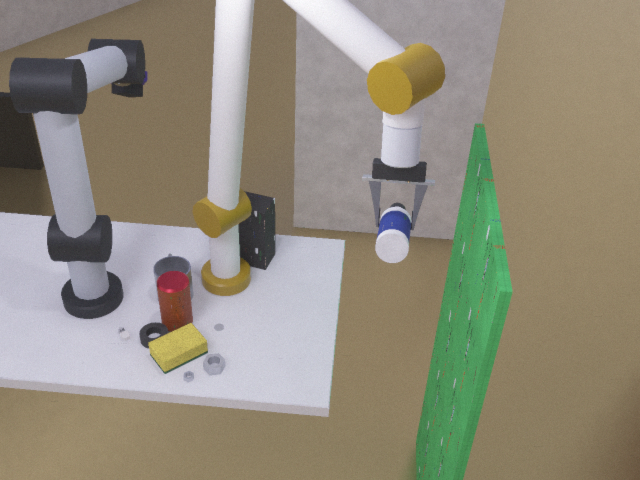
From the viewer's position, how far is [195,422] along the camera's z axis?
2.360 metres

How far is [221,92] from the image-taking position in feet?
4.436

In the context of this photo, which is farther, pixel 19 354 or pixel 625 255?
pixel 625 255

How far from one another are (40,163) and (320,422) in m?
1.885

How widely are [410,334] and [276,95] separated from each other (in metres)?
1.860

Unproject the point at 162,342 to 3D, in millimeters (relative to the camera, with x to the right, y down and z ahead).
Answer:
(-317, 206, 1507)

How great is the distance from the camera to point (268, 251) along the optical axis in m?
1.732

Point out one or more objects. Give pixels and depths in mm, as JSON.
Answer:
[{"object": "bottle", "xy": [393, 234], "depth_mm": 1193}, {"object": "can", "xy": [174, 299], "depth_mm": 1517}]

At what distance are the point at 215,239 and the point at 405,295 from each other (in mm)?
1384

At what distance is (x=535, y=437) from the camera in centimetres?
235.9

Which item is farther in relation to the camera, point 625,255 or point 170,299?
point 625,255

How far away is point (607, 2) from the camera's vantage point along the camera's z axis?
5.304 meters

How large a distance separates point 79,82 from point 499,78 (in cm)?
338.3

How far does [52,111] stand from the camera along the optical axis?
132.3cm

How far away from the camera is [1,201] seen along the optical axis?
127.23 inches

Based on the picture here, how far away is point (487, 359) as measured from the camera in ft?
4.282

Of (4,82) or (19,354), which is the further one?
(4,82)

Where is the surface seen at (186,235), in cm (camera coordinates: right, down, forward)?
(-32.8, -1.1, 183.7)
